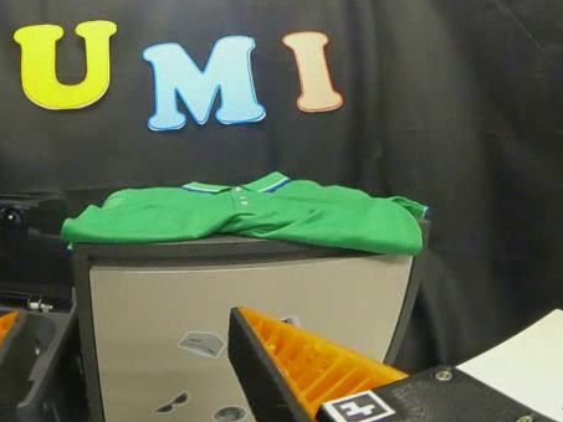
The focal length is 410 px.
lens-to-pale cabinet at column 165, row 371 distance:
44.1 centimetres
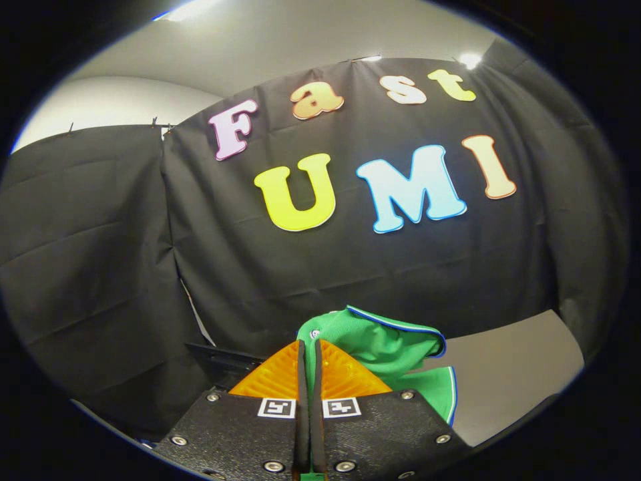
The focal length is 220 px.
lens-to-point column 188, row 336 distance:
75.2 centimetres
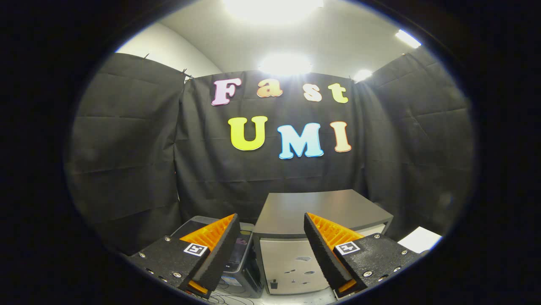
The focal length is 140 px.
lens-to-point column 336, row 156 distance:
105.4 centimetres
